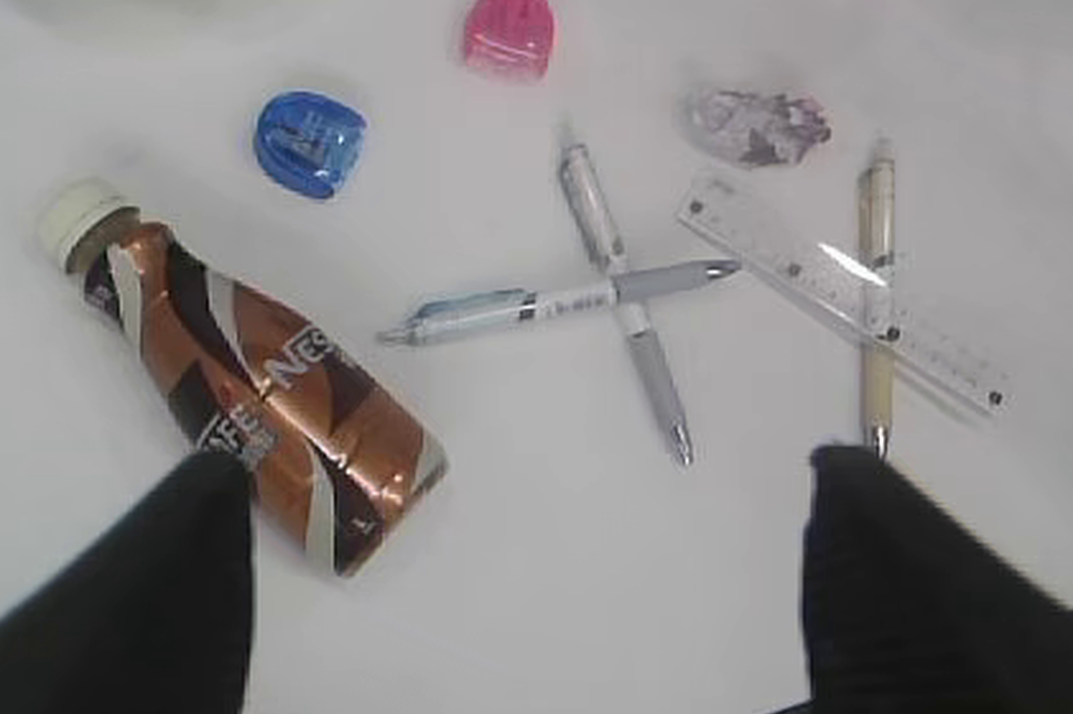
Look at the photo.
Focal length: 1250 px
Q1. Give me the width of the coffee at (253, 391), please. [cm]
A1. around 5.2 centimeters

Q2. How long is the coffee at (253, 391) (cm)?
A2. around 16.4 centimeters

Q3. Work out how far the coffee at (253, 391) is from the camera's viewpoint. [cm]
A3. around 41.4 centimeters

